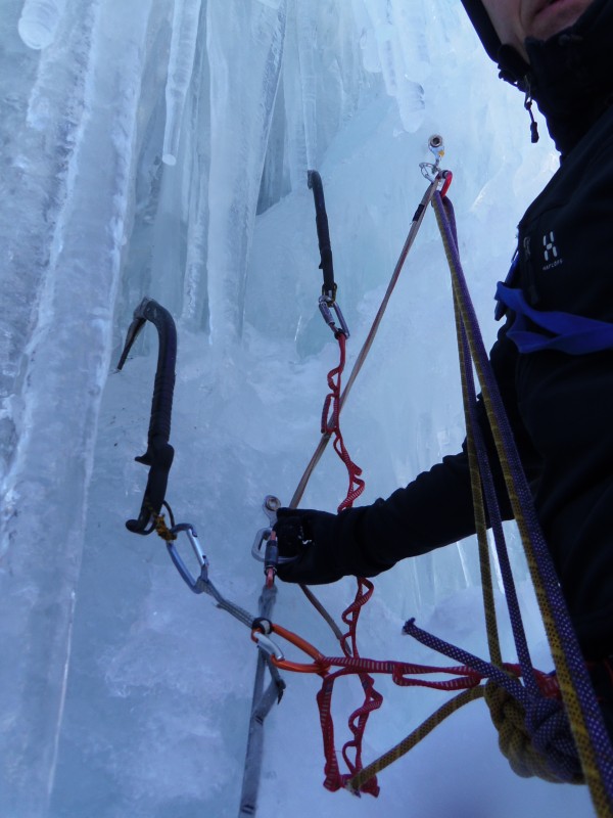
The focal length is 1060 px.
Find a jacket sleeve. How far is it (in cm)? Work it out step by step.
Pixel: (430, 494)
Opposite edges: (355, 572), (516, 351)
Apparent size = sqrt((516 - 355)^2 + (572 - 351)^2) = 273 px
Actual size ≈ 43.1 cm
Depth = focal length * actual size / apparent size = 1060 * 43.1 / 273 = 167.3 cm
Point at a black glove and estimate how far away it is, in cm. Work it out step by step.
Pixel: (321, 546)
Opposite edges: (276, 533), (389, 565)
Apparent size = sqrt((389 - 276)^2 + (565 - 533)^2) = 117 px
Actual size ≈ 19.3 cm
Depth = focal length * actual size / apparent size = 1060 * 19.3 / 117 = 174.9 cm
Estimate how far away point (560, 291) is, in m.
1.359
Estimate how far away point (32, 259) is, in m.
1.653
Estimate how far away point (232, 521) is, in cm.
209.9
